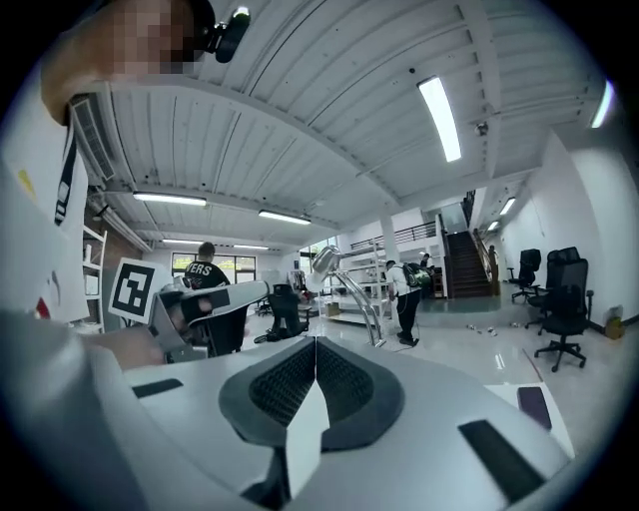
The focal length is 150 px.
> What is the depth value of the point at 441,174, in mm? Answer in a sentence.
The point at 441,174 appears at a camera distance of 2165 millimetres.
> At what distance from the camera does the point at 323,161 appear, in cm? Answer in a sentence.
Relative to the camera, the point at 323,161 sits at a depth of 204.6 centimetres.
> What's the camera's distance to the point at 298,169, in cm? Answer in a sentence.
The camera sees the point at 298,169 at a depth of 218.9 centimetres.
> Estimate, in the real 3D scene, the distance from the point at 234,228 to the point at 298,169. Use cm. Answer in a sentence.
From the point at 234,228 to the point at 298,169 it is 294.1 centimetres.
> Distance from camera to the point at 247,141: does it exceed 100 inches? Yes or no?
No.
